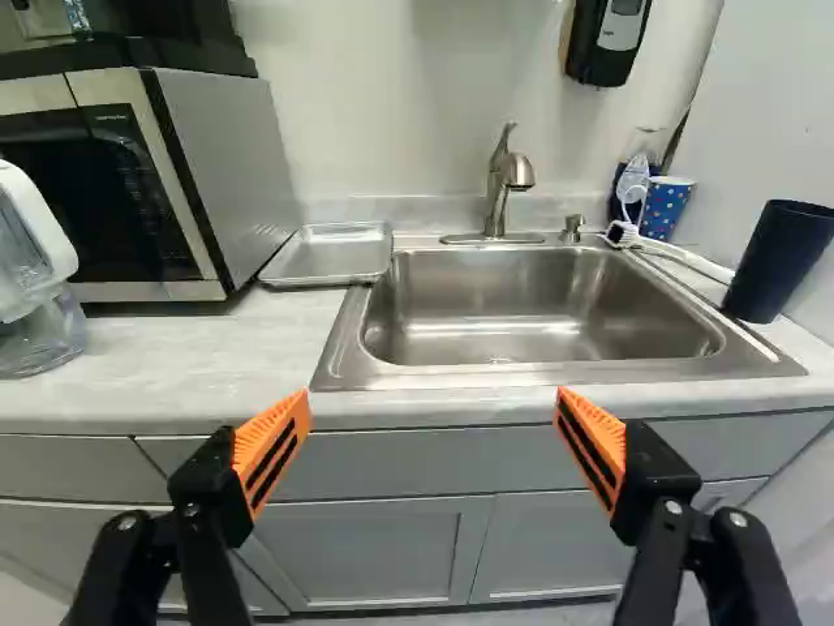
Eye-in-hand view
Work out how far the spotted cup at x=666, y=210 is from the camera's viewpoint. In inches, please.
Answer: 26.4 inches
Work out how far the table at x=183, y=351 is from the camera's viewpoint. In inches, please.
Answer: 16.8 inches
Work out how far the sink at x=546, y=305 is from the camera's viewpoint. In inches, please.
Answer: 31.5 inches
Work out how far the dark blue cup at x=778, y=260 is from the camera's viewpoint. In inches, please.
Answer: 16.4 inches
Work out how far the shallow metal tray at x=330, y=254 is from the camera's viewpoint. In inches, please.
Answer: 26.8 inches
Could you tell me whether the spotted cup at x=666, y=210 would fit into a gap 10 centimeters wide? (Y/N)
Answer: Y
